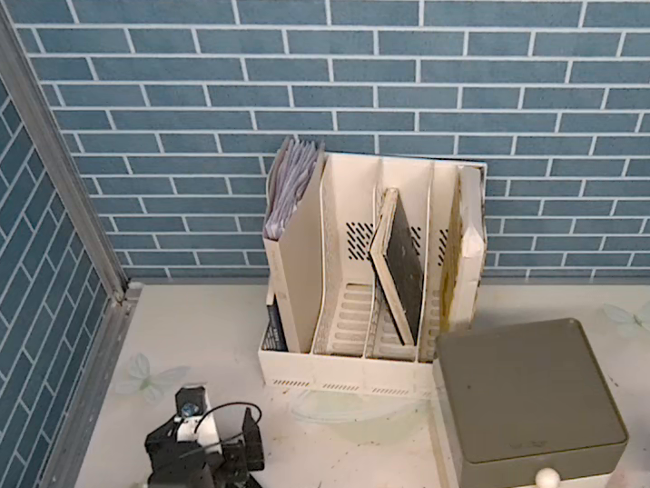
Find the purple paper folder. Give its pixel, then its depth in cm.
(299, 160), 97.5 cm
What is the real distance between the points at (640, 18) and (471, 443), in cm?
61.6
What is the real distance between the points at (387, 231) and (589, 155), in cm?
35.2
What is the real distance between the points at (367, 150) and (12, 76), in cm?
51.0
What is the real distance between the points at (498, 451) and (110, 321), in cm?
82.5
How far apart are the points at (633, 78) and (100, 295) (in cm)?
98.1
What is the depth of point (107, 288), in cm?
124.2
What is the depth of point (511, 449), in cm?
77.6
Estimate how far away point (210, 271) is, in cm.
125.5
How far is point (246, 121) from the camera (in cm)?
101.7
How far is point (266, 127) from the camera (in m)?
1.028
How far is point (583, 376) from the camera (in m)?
0.843
